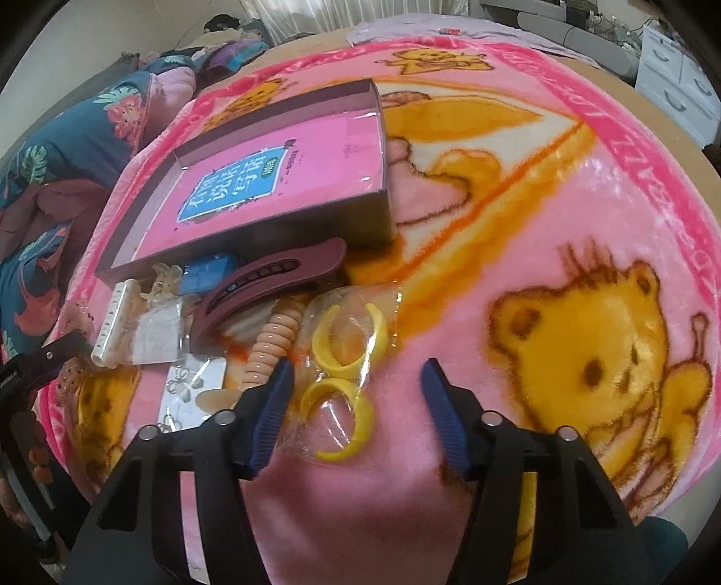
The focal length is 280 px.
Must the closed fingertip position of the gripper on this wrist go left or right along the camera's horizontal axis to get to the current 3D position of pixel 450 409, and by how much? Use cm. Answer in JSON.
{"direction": "right", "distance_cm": 3.0}

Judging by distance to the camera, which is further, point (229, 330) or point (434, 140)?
point (434, 140)

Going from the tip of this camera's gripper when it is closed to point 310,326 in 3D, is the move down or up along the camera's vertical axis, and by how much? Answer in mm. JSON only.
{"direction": "up", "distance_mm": 22}

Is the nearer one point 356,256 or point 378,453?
point 378,453

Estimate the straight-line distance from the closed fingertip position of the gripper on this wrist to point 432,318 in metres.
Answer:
0.044

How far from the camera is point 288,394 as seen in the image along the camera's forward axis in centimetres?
10.7

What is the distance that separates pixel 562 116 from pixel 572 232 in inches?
8.16

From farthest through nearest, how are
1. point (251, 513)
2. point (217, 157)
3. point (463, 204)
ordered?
point (217, 157) → point (463, 204) → point (251, 513)

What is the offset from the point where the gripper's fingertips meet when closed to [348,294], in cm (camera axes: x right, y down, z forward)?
(-0.6, -3.7, 0.0)

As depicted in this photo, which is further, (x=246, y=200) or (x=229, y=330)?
(x=246, y=200)

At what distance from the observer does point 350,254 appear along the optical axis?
0.166m

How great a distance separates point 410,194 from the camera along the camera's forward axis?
18.5 cm

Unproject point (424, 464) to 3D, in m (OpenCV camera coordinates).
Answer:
(0.029, 0.072, 0.100)

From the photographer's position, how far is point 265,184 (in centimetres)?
22.6

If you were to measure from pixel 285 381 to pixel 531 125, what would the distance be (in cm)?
30.9

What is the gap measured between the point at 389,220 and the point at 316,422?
11.1cm

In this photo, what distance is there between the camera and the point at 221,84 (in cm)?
76.8

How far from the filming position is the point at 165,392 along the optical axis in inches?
4.92

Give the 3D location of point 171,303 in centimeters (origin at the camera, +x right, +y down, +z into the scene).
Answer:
(-11.9, 0.5, 14.8)

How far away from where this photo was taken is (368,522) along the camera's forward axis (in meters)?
0.091

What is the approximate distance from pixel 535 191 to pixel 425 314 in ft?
0.423

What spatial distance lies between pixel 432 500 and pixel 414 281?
0.363 ft

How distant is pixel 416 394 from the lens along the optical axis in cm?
11.6

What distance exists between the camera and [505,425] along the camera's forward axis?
0.229 ft

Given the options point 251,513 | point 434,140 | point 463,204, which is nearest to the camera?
point 251,513

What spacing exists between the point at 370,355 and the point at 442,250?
0.255 ft

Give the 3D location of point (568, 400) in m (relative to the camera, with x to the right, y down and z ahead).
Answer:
(0.099, 0.049, 0.095)
